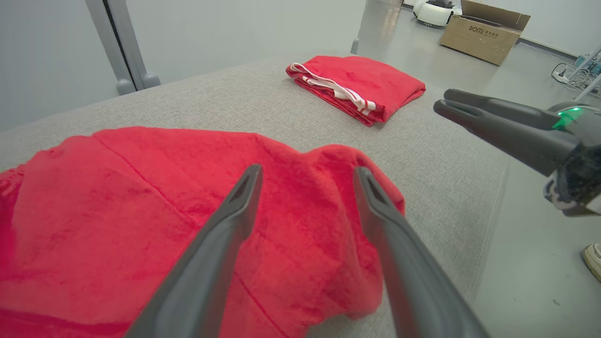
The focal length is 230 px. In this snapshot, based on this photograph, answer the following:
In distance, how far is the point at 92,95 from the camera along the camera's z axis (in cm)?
56.1

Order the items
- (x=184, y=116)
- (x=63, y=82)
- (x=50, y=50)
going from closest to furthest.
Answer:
(x=184, y=116), (x=50, y=50), (x=63, y=82)

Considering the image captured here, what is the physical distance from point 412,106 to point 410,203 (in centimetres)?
22.2

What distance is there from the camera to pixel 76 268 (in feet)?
0.376

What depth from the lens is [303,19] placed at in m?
0.922

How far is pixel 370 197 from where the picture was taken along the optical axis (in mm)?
86

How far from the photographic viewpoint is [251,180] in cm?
9.2

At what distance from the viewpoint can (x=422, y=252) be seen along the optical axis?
0.215ft

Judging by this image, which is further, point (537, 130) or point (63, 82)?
point (63, 82)

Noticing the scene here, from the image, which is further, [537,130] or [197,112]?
[197,112]

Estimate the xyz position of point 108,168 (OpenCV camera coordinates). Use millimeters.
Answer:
(-117, 4, 136)

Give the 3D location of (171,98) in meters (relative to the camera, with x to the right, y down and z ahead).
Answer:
(-0.179, -0.088, 0.318)

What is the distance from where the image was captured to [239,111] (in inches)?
12.10

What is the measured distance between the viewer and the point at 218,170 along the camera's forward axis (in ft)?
0.475

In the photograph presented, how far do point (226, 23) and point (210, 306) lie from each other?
0.830 meters

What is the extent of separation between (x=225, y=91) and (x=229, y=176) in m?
0.246

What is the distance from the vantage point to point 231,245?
0.072 meters

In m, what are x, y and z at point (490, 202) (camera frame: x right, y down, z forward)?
(0.246, 0.052, 0.287)

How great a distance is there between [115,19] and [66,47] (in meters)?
0.123

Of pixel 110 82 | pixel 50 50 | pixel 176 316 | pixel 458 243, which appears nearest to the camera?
pixel 176 316

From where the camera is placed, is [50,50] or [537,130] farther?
[50,50]

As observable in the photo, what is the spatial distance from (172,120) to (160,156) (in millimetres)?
150

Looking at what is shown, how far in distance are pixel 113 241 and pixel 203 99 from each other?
9.55 inches
